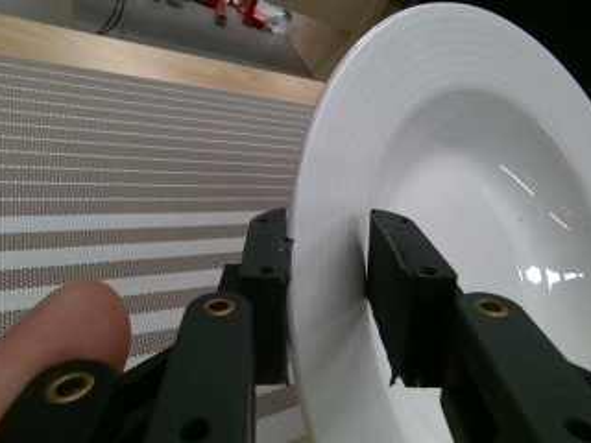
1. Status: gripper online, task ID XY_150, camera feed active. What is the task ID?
The task ID is XY_150.
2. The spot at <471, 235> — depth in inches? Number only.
6.6
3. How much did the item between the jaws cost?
I can't tell its price from the photo.
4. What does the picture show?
A black gripper has its two jaws on either side of the rim of a shiny white dish, next to a striped mat, with a fingertip visible at the left.
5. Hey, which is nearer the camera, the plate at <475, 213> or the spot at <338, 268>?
spot at <338, 268>
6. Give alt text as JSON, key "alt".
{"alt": "Black gripper jaws at the rim of a white dish beside a striped mat"}
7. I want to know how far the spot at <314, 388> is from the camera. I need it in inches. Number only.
3.2
